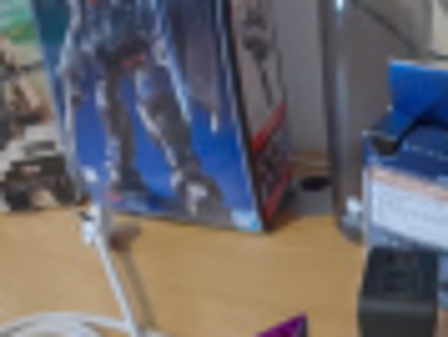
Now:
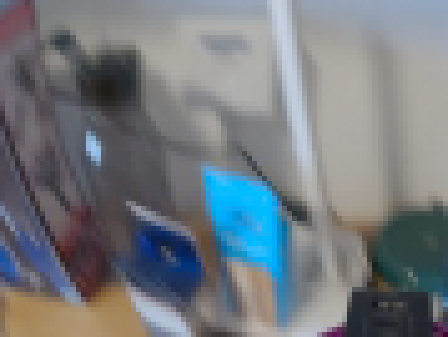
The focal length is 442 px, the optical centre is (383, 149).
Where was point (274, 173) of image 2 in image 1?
out of view
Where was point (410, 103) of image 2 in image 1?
out of view
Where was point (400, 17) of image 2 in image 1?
out of view
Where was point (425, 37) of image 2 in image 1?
out of view
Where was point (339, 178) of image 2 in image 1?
out of view
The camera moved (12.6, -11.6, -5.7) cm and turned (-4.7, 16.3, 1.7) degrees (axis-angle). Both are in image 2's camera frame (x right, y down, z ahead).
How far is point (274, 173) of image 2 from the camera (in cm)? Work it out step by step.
Same point in image 1: out of view, so can't triangulate
Depth: about 50.2 cm
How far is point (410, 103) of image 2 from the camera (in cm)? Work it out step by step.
Same point in image 1: out of view, so can't triangulate
Depth: about 48.7 cm
